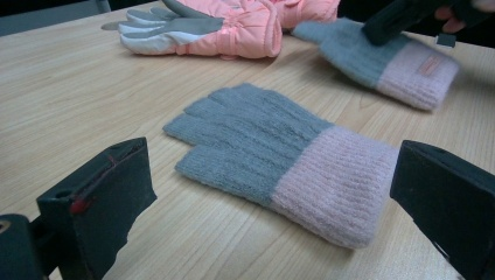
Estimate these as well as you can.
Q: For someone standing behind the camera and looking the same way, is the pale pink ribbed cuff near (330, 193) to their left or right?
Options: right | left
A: right
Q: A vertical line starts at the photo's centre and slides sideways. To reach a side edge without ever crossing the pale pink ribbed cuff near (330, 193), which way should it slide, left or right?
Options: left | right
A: left
